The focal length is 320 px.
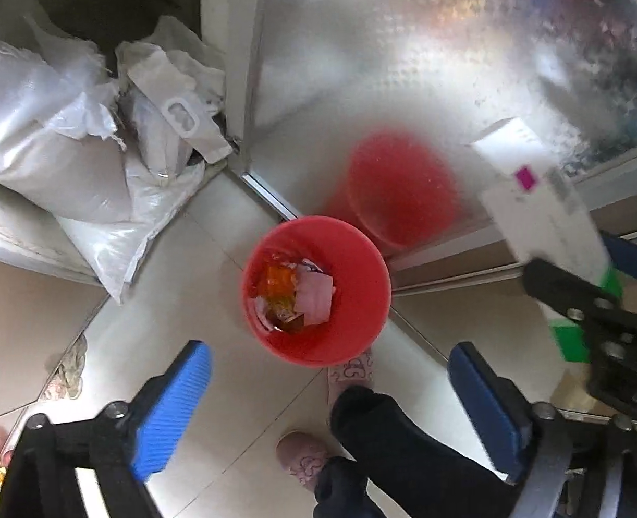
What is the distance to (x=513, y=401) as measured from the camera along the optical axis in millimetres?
68

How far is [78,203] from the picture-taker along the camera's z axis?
0.356m

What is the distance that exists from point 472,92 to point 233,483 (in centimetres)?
79.8

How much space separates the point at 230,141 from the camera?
1.667ft

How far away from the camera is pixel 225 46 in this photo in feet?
1.010

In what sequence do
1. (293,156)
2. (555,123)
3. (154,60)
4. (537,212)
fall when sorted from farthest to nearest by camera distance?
(293,156), (154,60), (555,123), (537,212)

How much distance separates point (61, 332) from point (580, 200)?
69.9cm

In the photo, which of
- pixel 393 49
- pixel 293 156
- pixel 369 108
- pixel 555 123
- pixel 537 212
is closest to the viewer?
pixel 537 212

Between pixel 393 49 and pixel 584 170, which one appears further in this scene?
pixel 393 49

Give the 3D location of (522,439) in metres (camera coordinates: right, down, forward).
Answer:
(0.050, 0.045, 0.057)

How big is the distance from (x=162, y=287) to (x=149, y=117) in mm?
358

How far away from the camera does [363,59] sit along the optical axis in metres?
0.225

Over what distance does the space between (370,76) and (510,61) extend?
12.7cm

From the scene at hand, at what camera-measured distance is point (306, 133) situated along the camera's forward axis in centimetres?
37.6

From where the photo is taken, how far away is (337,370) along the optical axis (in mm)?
657

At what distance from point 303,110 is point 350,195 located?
0.451 feet

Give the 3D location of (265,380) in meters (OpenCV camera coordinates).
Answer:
(-0.114, 0.258, 0.636)

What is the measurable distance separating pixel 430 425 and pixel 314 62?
2.634 ft

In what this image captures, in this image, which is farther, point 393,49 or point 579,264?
point 393,49

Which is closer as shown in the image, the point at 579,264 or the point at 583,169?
the point at 579,264

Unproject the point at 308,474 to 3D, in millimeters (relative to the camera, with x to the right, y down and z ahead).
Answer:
(-25, 469, 577)

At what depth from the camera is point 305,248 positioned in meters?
0.604

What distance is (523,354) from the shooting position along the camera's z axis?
27.03 inches
